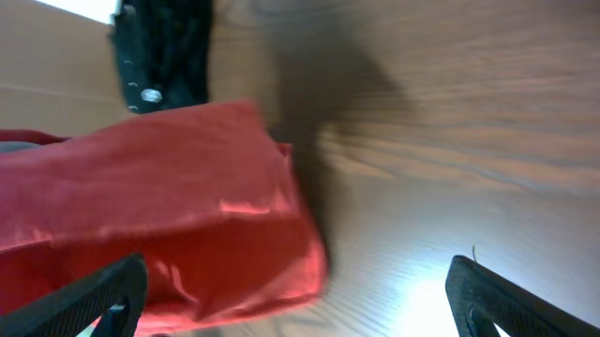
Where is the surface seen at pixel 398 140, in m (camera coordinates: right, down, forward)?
(0.103, -0.026, 0.307)

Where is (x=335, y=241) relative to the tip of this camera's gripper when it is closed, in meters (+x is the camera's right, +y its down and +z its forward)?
(0.044, 0.052, 0.261)

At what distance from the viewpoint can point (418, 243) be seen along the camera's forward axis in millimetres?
290

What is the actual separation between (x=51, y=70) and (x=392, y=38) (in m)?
0.871

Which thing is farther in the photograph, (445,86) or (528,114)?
(445,86)

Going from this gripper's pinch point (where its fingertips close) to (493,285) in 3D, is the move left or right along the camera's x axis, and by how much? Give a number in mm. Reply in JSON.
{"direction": "right", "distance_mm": 48}

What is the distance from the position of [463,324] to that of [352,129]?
0.272 metres

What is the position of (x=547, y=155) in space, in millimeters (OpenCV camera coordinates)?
(189, -8, 227)

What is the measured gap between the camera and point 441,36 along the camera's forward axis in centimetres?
28.2

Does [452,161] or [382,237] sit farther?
[382,237]

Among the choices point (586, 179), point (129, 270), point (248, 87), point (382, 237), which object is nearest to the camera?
point (129, 270)

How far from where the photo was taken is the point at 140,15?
496 mm

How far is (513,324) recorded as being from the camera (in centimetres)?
6.7

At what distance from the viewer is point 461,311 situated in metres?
0.087

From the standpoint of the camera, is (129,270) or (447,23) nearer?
(129,270)

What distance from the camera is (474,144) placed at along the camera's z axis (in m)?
0.260

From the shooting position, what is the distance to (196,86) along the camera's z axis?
535 mm

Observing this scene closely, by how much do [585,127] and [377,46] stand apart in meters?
0.193

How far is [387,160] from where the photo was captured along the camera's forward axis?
314mm

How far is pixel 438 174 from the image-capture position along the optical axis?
0.918ft

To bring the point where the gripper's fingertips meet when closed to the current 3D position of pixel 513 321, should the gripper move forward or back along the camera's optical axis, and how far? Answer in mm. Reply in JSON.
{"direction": "back", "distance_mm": 27}

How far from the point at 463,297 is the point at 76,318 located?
3.87 inches

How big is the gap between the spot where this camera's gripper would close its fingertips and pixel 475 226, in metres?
0.223

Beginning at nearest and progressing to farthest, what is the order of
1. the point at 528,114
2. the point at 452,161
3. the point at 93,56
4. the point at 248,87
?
the point at 528,114 → the point at 452,161 → the point at 248,87 → the point at 93,56

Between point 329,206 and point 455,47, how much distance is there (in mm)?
208

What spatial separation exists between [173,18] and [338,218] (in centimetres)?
42.5

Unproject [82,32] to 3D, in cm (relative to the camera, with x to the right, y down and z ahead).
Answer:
(-57.8, -36.2, 80.9)
